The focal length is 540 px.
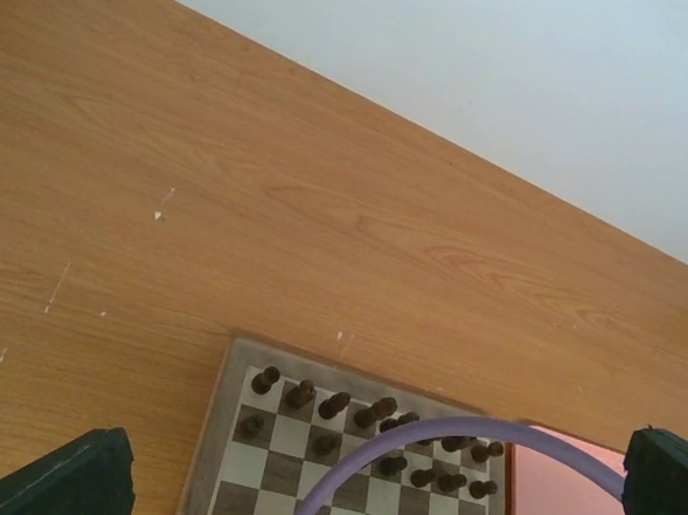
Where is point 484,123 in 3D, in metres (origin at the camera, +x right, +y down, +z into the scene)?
(0.188, -0.179, 0.707)

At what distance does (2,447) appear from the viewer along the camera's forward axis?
376mm

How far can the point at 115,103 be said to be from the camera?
544mm

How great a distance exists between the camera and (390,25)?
0.615 metres

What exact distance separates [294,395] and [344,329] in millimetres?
109

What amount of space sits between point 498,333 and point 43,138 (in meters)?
0.508

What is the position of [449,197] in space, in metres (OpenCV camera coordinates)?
(0.137, -0.078, 0.691)

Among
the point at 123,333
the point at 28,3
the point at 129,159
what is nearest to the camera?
the point at 123,333

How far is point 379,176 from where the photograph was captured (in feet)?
2.144

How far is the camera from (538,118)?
68.3 cm

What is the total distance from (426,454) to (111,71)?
48.9 cm

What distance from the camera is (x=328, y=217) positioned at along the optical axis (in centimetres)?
59.1

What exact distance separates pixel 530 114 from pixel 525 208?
136mm

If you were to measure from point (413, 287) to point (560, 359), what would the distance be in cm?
21.5

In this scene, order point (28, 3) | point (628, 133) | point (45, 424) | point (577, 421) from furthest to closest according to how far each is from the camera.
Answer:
point (628, 133) → point (577, 421) → point (28, 3) → point (45, 424)

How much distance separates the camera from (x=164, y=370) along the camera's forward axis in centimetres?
44.5

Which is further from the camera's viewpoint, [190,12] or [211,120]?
[190,12]

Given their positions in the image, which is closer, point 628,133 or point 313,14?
point 313,14

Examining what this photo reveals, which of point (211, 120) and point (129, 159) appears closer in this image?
point (129, 159)

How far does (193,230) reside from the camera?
516 millimetres

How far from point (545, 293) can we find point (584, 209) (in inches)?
8.02

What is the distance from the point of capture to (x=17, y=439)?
0.382 meters

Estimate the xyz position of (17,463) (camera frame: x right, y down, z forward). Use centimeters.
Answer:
(-22.5, 14.3, 37.6)
